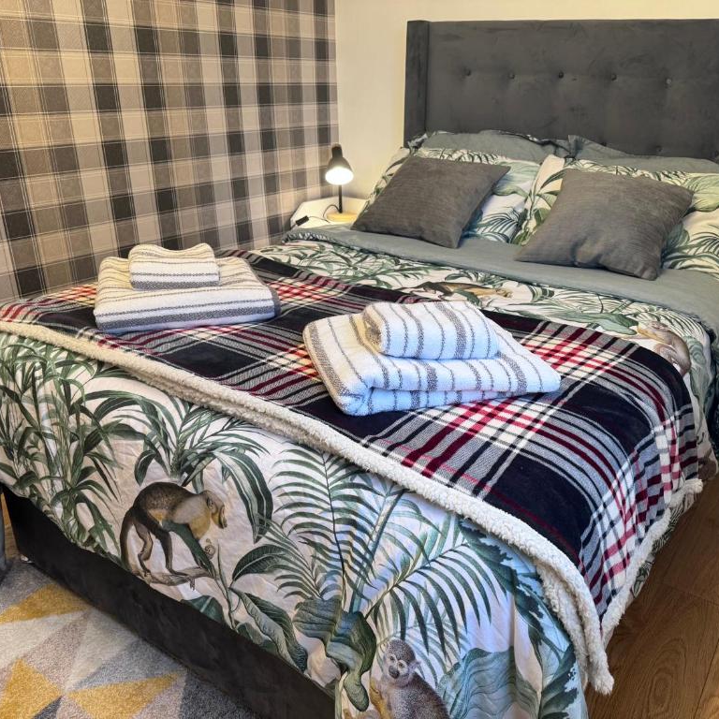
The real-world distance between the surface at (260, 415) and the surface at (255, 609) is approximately 0.4 meters.
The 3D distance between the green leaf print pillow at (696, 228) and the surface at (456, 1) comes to 1.2 meters.
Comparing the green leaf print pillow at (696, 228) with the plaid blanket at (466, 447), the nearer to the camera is the plaid blanket.
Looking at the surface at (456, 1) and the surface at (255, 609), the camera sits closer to the surface at (255, 609).
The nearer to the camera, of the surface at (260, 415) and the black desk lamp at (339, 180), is the surface at (260, 415).
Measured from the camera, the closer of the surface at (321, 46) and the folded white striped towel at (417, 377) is the folded white striped towel at (417, 377).
